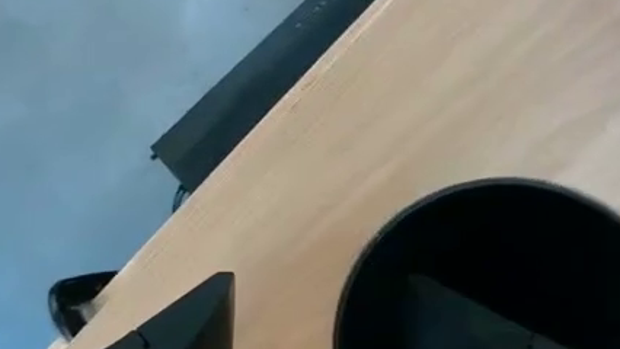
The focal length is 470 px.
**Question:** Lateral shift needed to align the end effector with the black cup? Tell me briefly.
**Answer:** Something like 63 millimetres to the right.

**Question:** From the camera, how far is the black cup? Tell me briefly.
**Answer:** Roughly 110 millimetres.

